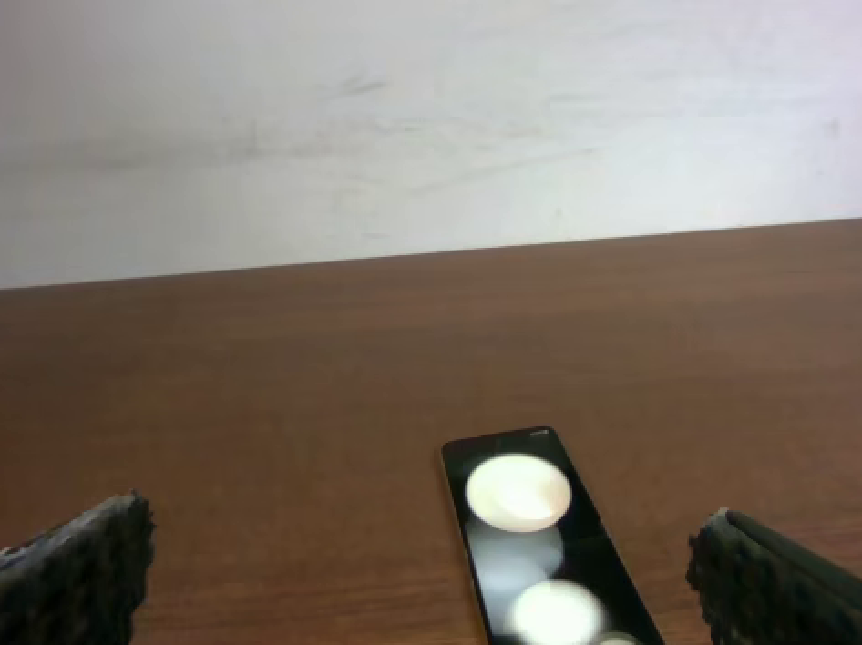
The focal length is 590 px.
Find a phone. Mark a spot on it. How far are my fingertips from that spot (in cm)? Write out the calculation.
Where the fingertips would meet: at (428, 538), depth ~ 9.5 cm
Phone: at (562, 607), depth ~ 25.8 cm
Forward = object depth - fingertip depth = 25.8 - 9.5 = 16.3 cm
Right of the fingertips ~ 5.7 cm
Down from the fingertips ~ 8.8 cm
Straight-line distance = sqrt(forward**2 + right**2 + down**2) = sqrt(16.3**2 + 5.7**2 + 8.8**2) = 19.4 cm
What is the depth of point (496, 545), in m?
0.29
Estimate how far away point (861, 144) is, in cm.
57.5
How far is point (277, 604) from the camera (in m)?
0.28
